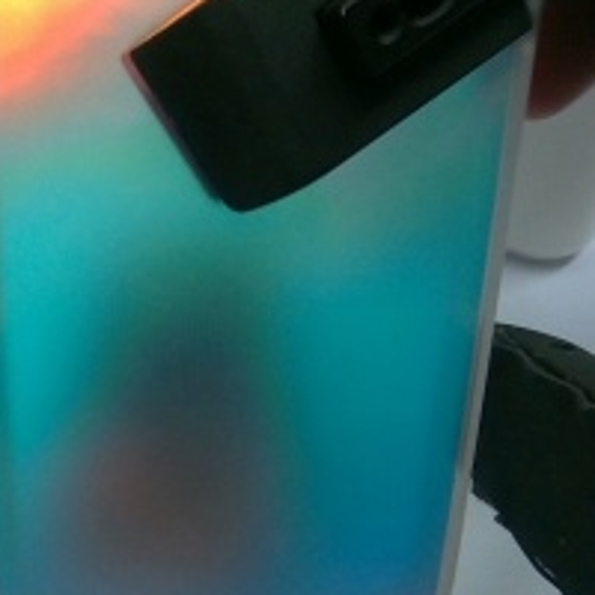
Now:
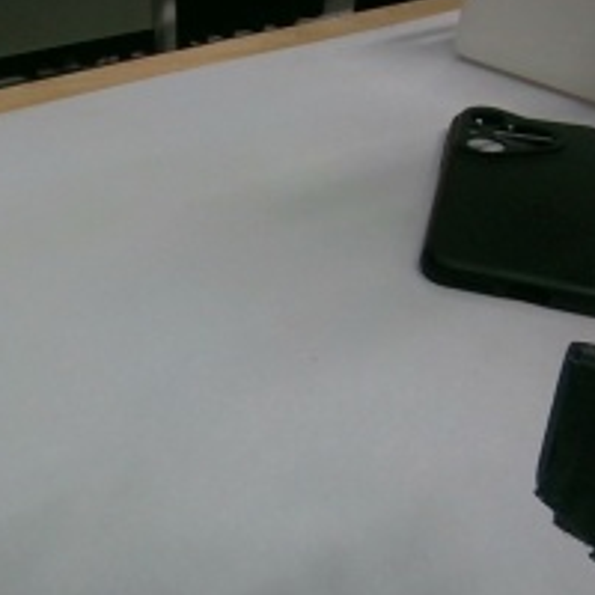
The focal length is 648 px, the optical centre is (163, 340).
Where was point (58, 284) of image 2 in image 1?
out of view
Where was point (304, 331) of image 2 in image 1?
out of view
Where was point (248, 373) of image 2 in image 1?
out of view
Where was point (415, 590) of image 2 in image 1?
out of view
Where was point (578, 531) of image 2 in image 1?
on the gripper
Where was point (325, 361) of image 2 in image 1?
out of view
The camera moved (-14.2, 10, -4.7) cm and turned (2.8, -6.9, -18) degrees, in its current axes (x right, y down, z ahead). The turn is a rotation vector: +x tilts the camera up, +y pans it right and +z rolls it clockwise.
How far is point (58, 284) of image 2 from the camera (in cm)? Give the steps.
Match in image 1: out of view, so can't triangulate
Estimated depth ≈ 26.1 cm
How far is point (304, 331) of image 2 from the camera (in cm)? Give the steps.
Match in image 1: out of view, so can't triangulate
Estimated depth ≈ 23.6 cm
